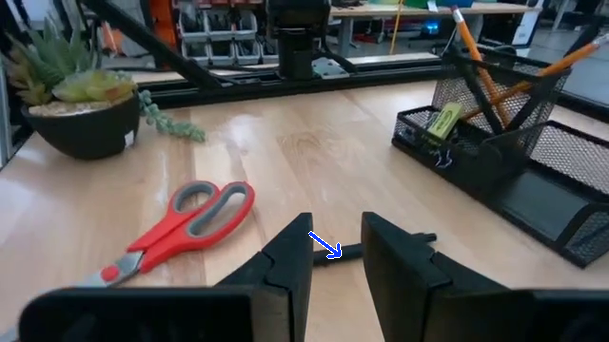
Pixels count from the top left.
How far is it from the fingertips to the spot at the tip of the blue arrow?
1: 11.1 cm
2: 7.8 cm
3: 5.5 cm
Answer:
1
